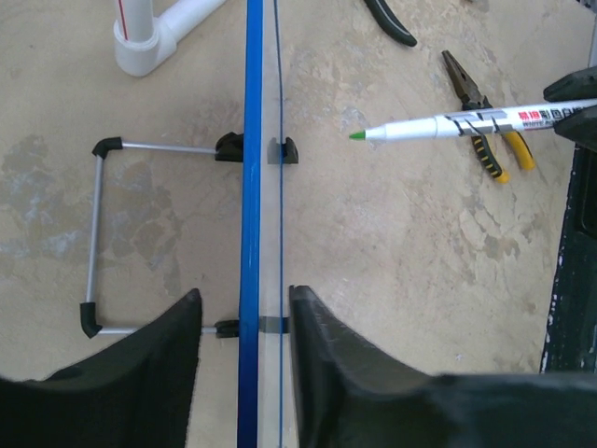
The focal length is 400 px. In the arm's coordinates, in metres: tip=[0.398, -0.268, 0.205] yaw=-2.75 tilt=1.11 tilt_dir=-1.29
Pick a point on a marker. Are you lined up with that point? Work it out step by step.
Marker: pixel (471, 123)
Spot straight below the gripper: (251, 293)
Offset right in the image ≈ 0.089 m
Offset up in the image ≈ 0.071 m
Image right, in the arm's axes = (cos(yaw), sin(yaw)) = (cos(-2.75), sin(-2.75)) = (-0.924, -0.382)
Image up, in the arm's axes = (-sin(yaw), cos(yaw)) = (0.382, -0.924)
Move = offset right · image right + offset up · image up = 0.089 · (-0.924, -0.382) + 0.071 · (0.382, -0.924) = (-0.055, -0.100) m
Goal = tip + move = (0.398, -0.268) + (-0.055, -0.100) = (0.343, -0.368) m
Distance to move = √((-0.055)² + (-0.100)²) = 0.114 m
Lined up (within 0.02 m)? 0.114 ≥ 0.02, so no
